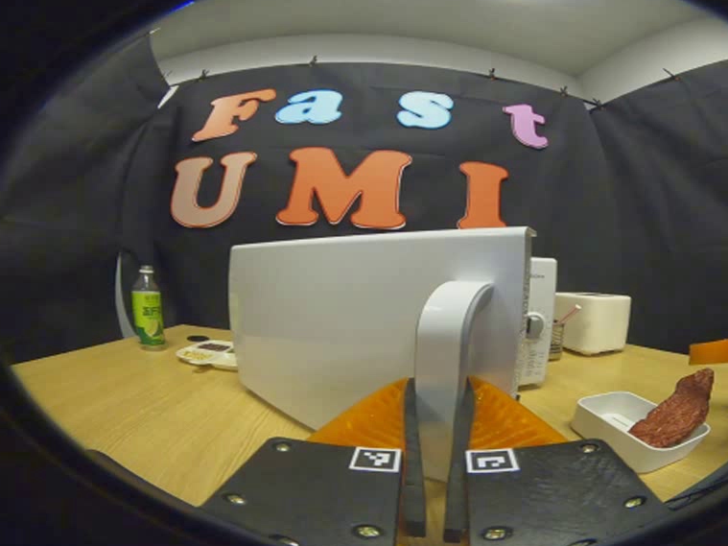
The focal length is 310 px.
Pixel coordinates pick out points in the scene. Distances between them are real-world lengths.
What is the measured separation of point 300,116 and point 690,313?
143.2 cm

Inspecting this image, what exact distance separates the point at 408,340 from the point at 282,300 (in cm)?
13.8

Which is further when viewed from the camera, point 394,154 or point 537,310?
point 394,154

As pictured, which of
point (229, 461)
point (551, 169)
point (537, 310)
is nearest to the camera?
point (229, 461)

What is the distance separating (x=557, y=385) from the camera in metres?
0.366

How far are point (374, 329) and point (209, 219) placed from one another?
0.910 m

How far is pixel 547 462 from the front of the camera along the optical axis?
0.055 m

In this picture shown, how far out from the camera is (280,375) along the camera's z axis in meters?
0.280

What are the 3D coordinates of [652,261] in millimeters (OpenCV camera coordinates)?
(832, -34, 600)

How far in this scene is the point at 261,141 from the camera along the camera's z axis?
0.904 meters

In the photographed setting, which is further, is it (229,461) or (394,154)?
(394,154)

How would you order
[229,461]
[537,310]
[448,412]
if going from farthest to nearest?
[537,310], [229,461], [448,412]

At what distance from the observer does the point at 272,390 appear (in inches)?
12.00

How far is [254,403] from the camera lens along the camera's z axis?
0.370 meters

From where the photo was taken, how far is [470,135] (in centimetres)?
89.6

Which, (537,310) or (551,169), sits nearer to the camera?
(537,310)

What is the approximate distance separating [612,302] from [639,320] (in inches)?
14.55

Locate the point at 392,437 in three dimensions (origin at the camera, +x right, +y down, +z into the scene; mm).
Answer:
(7, 61, 88)

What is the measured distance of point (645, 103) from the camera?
22.08 inches

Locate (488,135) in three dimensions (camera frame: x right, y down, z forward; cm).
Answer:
(40.8, -54.3, 89.5)

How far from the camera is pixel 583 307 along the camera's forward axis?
19.09 inches

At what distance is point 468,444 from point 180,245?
106.2 centimetres

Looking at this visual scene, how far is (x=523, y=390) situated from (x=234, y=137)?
113.2 centimetres
